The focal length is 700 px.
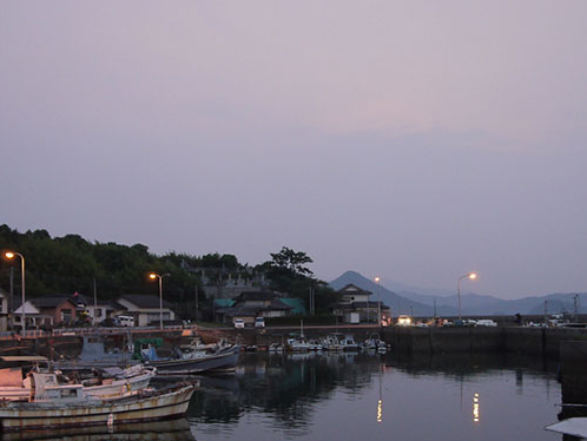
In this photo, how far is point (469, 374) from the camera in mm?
55469

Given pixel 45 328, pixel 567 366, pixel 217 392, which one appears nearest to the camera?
pixel 567 366

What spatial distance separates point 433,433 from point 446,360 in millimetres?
42128

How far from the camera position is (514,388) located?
45.7 m

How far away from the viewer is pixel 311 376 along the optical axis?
56849mm

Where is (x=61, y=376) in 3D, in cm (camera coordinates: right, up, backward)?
(-1116, -757, -3360)

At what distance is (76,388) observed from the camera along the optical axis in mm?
32626

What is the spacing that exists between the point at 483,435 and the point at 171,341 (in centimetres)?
5386

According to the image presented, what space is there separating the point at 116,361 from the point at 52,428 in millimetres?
22038

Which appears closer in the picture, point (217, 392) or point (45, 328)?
point (217, 392)

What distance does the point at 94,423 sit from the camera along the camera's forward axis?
31.8 m

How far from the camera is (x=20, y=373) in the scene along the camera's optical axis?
3448cm

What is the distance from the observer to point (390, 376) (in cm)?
5543

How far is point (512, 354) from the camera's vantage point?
7746 centimetres

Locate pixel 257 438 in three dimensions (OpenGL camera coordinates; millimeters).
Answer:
(-1564, -9475, -29770)

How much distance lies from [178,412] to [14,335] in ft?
114

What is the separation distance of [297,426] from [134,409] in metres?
7.72

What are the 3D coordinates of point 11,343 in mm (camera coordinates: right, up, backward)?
(-23053, -10151, -57361)

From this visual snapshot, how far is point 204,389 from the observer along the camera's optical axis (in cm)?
4811

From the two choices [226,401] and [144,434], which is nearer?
[144,434]

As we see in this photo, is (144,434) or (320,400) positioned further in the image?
(320,400)

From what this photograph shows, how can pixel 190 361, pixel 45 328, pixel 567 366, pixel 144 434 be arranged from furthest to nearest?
pixel 45 328
pixel 190 361
pixel 567 366
pixel 144 434

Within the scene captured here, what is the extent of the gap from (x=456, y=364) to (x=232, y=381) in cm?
2308
